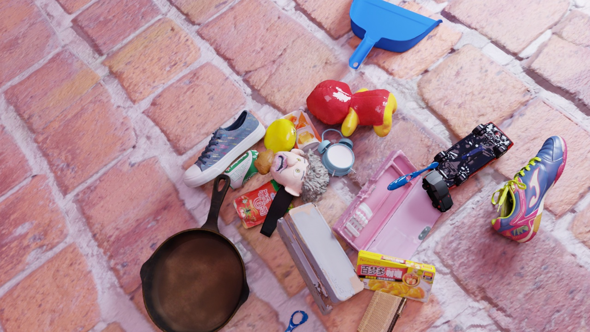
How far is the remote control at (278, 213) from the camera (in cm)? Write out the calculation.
Opposite edges: (286, 191), (264, 235)
Physical span parallel to the image plane ≈ 11.1 cm
Apparent span = √((286 - 264)² + (235 - 191)²) = 49 px
Focal length ≈ 420 px
Depth = focal length · physical span / apparent span = 420 · 11.1 / 49 = 95.1 cm
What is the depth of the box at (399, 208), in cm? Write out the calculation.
Opposite edges: (415, 166), (353, 248)
Physical span parallel to the image plane ≈ 22.5 cm
Apparent span = √((415 - 353)² + (248 - 166)²) = 103 px
Depth = focal length · physical span / apparent span = 420 · 22.5 / 103 = 91.7 cm
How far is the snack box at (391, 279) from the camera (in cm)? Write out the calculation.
Opposite edges: (356, 268), (432, 284)
Physical span parallel to the image plane ≈ 15.7 cm
Apparent span = √((432 - 356)² + (284 - 268)²) = 78 px
Depth = focal length · physical span / apparent span = 420 · 15.7 / 78 = 84.5 cm
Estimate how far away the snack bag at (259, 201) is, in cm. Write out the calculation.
Opposite edges: (235, 209), (280, 185)
Physical span parallel to the image plane ≈ 11.8 cm
Apparent span = √((280 - 235)² + (209 - 185)²) = 51 px
Depth = focal length · physical span / apparent span = 420 · 11.8 / 51 = 97.2 cm
